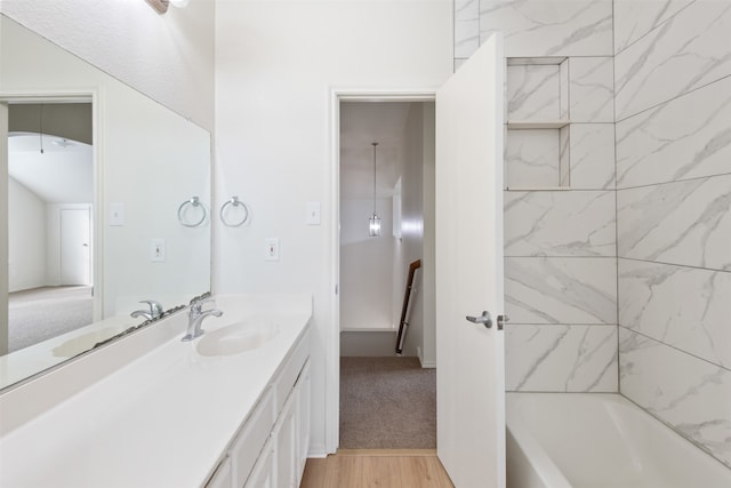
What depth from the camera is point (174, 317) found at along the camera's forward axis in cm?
138

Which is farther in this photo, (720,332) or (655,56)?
(655,56)

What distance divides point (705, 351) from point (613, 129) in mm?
1089

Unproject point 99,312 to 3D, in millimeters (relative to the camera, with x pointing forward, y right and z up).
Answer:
(1032, -869, -224)

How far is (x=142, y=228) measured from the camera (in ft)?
4.05

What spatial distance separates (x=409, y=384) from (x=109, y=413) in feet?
7.31

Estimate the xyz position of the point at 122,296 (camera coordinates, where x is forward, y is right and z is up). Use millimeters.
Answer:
(1123, -864, -187)

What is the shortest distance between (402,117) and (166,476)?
3650mm

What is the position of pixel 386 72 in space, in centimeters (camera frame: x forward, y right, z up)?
(176, 12, 96)

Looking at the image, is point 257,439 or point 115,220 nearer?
point 257,439

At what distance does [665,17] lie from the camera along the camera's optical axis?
4.50ft

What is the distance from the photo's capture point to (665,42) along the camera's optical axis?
137 cm

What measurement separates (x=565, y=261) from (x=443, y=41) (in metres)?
1.36

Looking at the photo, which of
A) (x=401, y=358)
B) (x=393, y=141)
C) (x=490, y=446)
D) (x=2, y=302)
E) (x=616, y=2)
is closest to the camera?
(x=2, y=302)

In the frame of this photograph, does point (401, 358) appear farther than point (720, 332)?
Yes

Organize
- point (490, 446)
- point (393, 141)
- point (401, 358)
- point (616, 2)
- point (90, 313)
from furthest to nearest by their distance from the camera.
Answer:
point (393, 141) → point (401, 358) → point (616, 2) → point (490, 446) → point (90, 313)

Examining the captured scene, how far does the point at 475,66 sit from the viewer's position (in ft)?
4.44

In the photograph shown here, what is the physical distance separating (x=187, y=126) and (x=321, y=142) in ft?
2.17

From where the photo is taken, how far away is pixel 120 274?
1119 mm

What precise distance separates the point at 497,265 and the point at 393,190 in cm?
515

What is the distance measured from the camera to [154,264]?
1.31 metres

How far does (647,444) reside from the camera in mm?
1415

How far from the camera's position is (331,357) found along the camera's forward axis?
1804 millimetres
